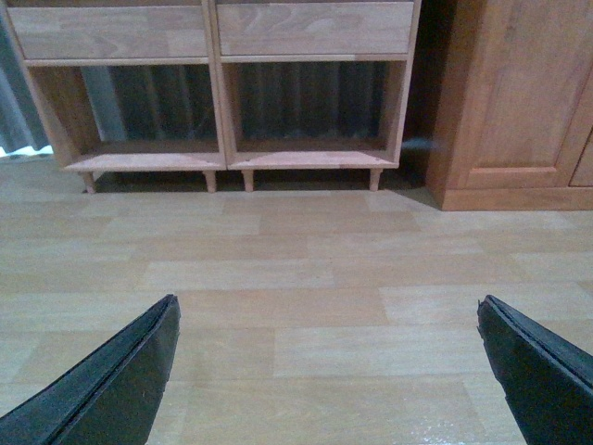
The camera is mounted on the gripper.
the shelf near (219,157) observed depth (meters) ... 1.397
